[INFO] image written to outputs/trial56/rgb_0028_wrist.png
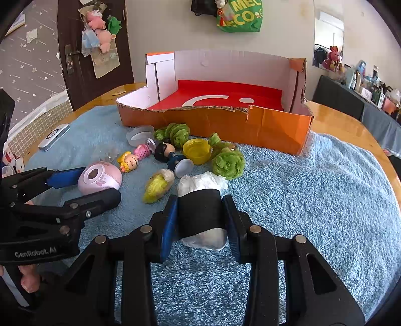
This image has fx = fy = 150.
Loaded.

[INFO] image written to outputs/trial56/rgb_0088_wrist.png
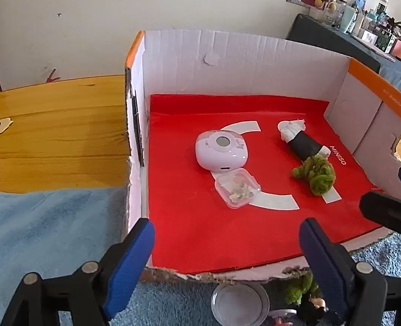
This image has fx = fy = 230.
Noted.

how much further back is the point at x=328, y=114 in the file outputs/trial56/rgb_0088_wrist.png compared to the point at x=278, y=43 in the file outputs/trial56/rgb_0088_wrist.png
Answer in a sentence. The additional distance from the camera to the point at x=328, y=114 in the file outputs/trial56/rgb_0088_wrist.png, beyond the point at x=278, y=43 in the file outputs/trial56/rgb_0088_wrist.png, is 2.8 inches.
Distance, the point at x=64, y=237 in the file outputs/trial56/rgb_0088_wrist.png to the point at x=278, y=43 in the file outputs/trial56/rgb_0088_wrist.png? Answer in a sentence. The distance from the point at x=64, y=237 in the file outputs/trial56/rgb_0088_wrist.png to the point at x=278, y=43 in the file outputs/trial56/rgb_0088_wrist.png is 12.1 inches.
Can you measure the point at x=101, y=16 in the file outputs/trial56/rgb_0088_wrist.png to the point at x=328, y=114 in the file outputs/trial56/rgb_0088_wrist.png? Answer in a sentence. A string stretched from the point at x=101, y=16 in the file outputs/trial56/rgb_0088_wrist.png to the point at x=328, y=114 in the file outputs/trial56/rgb_0088_wrist.png would measure 45.9 inches.
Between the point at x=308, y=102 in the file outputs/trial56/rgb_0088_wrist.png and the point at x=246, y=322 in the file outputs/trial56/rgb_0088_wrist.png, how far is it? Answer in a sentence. In the real scene, the point at x=246, y=322 in the file outputs/trial56/rgb_0088_wrist.png and the point at x=308, y=102 in the file outputs/trial56/rgb_0088_wrist.png are separated by 11.4 inches, point to point.
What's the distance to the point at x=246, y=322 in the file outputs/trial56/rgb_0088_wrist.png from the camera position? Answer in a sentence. The scene depth at the point at x=246, y=322 in the file outputs/trial56/rgb_0088_wrist.png is 5.2 inches.
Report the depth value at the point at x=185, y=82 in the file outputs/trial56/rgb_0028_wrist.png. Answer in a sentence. The scene depth at the point at x=185, y=82 in the file outputs/trial56/rgb_0028_wrist.png is 14.1 inches.
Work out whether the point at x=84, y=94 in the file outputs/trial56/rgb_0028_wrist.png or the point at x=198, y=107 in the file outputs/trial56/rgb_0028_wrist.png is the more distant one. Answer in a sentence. Comparing the point at x=84, y=94 in the file outputs/trial56/rgb_0028_wrist.png with the point at x=198, y=107 in the file outputs/trial56/rgb_0028_wrist.png, the object at greater depth is the point at x=84, y=94 in the file outputs/trial56/rgb_0028_wrist.png.
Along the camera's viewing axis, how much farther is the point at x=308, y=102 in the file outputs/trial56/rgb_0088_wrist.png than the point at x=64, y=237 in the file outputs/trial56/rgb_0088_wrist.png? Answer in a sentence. Behind the point at x=64, y=237 in the file outputs/trial56/rgb_0088_wrist.png, at a greater camera distance, sits the point at x=308, y=102 in the file outputs/trial56/rgb_0088_wrist.png, by 5.3 inches.
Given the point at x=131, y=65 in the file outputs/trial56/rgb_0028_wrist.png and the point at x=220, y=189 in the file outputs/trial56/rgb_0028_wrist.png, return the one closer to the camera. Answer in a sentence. Looking at the point at x=131, y=65 in the file outputs/trial56/rgb_0028_wrist.png and the point at x=220, y=189 in the file outputs/trial56/rgb_0028_wrist.png, what sits nearer the lens is the point at x=220, y=189 in the file outputs/trial56/rgb_0028_wrist.png.
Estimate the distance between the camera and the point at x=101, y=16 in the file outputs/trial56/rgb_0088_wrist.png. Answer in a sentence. From the look of it, the point at x=101, y=16 in the file outputs/trial56/rgb_0088_wrist.png is 36.9 inches from the camera.
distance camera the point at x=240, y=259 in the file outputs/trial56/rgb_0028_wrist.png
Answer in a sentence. The distance from the camera to the point at x=240, y=259 in the file outputs/trial56/rgb_0028_wrist.png comes out to 2.4 inches.
